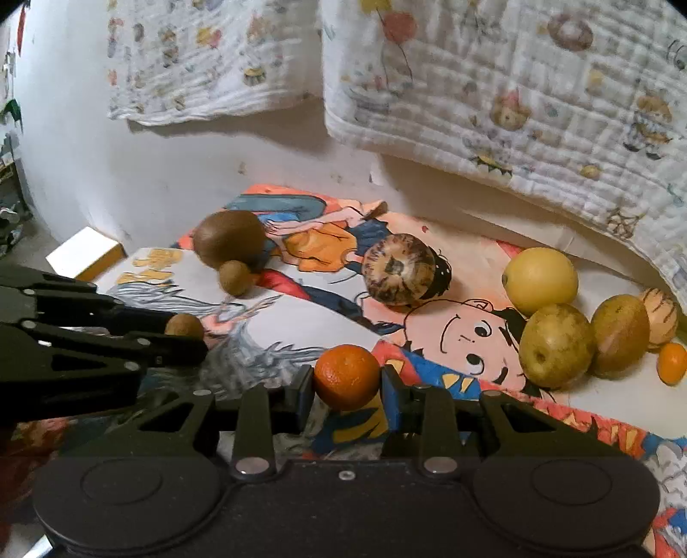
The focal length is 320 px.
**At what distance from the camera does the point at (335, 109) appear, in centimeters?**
Measured from the camera, the point at (335, 109) is 20.9 centimeters away.

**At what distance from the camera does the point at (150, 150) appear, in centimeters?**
Measured from the camera, the point at (150, 150) is 46.5 centimeters away.

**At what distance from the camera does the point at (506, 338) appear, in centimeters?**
Measured from the camera, the point at (506, 338) is 21.2 centimeters away.

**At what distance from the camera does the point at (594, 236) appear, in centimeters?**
Measured from the camera, the point at (594, 236) is 21.7 centimeters away.

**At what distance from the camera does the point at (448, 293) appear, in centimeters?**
Measured from the camera, the point at (448, 293) is 24.9 centimeters away.

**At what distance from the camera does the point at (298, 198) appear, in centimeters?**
Measured from the camera, the point at (298, 198) is 35.2 centimeters away.

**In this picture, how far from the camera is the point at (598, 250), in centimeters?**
From the look of it, the point at (598, 250) is 22.3 centimeters from the camera.

